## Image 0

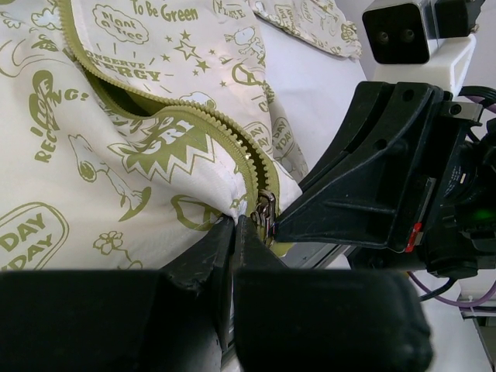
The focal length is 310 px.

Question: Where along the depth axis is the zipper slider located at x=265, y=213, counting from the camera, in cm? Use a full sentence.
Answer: From where the picture was taken, the zipper slider located at x=265, y=213 is about 16.4 cm away.

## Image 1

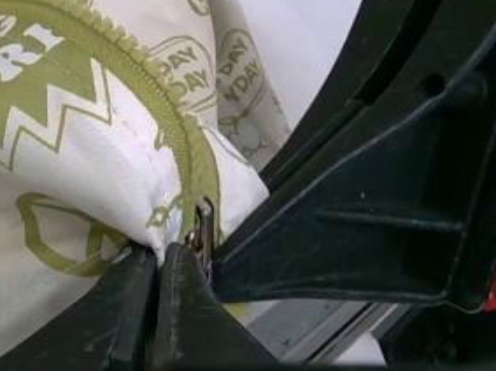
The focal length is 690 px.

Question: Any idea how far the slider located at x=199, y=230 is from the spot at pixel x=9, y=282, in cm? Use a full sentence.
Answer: The slider located at x=199, y=230 and the spot at pixel x=9, y=282 sit about 4.4 cm from each other.

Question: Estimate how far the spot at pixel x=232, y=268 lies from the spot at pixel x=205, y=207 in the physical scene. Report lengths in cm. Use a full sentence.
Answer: In the real scene, the spot at pixel x=205, y=207 and the spot at pixel x=232, y=268 are separated by 2.0 cm, point to point.

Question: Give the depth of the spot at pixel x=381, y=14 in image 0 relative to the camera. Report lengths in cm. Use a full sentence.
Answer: Measured from the camera, the spot at pixel x=381, y=14 in image 0 is 19.5 cm away.

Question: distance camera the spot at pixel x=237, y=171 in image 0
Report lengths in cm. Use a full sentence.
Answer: Looking through the camera, the spot at pixel x=237, y=171 in image 0 is about 14.9 cm away.

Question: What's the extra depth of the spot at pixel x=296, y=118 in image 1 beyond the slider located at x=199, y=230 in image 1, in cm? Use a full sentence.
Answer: From the viewpoint, the spot at pixel x=296, y=118 in image 1 is farther than the slider located at x=199, y=230 in image 1 by approximately 27.5 cm.

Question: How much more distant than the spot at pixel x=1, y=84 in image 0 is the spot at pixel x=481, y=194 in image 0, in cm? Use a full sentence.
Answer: The front-to-back separation from the spot at pixel x=1, y=84 in image 0 back to the spot at pixel x=481, y=194 in image 0 is 8.3 cm.

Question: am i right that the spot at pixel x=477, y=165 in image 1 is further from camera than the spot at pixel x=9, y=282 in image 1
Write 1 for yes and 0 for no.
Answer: 1

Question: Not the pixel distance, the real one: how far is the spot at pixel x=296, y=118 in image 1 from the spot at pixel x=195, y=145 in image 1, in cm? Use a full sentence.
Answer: A straight line from the spot at pixel x=296, y=118 in image 1 to the spot at pixel x=195, y=145 in image 1 would be 28.3 cm long.

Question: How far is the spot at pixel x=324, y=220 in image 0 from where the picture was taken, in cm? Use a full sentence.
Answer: In camera coordinates, the spot at pixel x=324, y=220 in image 0 has a depth of 18.0 cm.

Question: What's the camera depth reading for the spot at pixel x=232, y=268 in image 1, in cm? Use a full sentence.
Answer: The camera is separated from the spot at pixel x=232, y=268 in image 1 by 17.2 cm.

